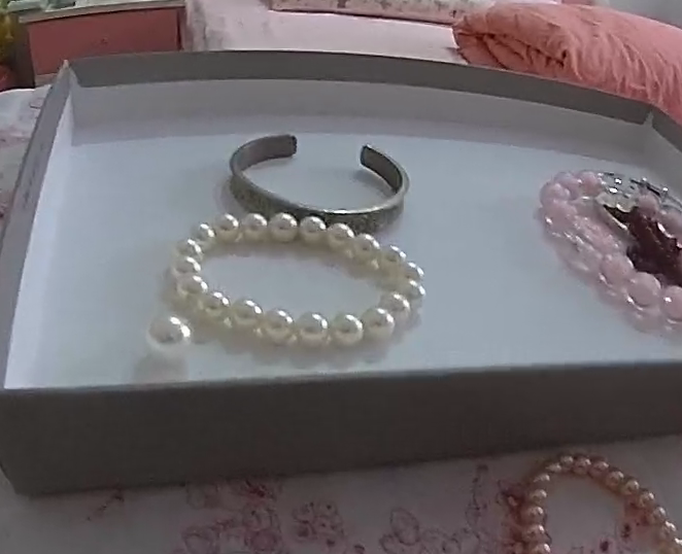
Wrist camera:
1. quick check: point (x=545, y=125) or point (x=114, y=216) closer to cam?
point (x=114, y=216)
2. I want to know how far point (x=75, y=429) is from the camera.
11.3 centimetres.
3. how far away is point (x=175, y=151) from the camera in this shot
Estimated at 25.6 centimetres.
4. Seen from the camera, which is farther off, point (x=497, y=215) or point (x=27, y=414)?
It's point (x=497, y=215).
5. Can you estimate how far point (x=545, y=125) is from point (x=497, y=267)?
It comes to 14.7 centimetres.
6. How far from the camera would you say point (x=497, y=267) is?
The depth is 22.3 centimetres.
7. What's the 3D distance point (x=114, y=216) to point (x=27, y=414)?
Straight line: 12.0 centimetres.
